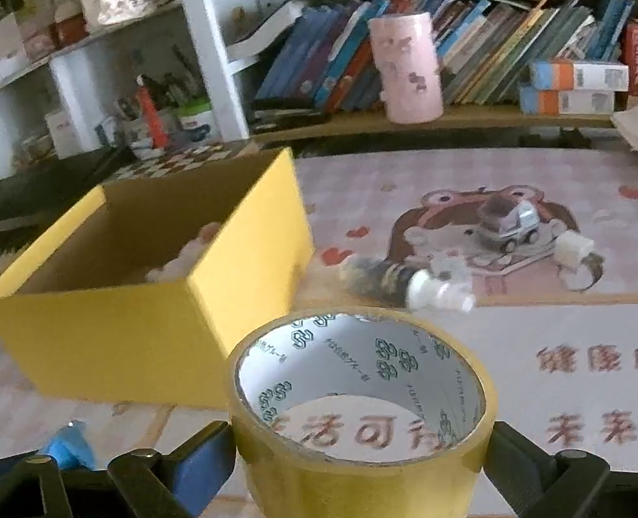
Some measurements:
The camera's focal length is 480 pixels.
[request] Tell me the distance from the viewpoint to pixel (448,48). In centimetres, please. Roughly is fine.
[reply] From the lens, pixel (448,48) is about 67 cm away.
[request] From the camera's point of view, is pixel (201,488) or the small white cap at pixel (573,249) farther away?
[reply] Of the small white cap at pixel (573,249) and pixel (201,488), the one with the larger depth is the small white cap at pixel (573,249).
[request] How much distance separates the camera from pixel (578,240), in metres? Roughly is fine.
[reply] Pixel (578,240) has a depth from the camera of 0.38 m.
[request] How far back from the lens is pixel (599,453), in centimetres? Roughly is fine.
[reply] Pixel (599,453) sits 24 cm from the camera.
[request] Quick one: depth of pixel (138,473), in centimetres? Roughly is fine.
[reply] Relative to the camera, pixel (138,473) sits at a depth of 8 cm.
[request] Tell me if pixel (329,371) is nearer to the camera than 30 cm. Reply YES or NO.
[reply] YES.
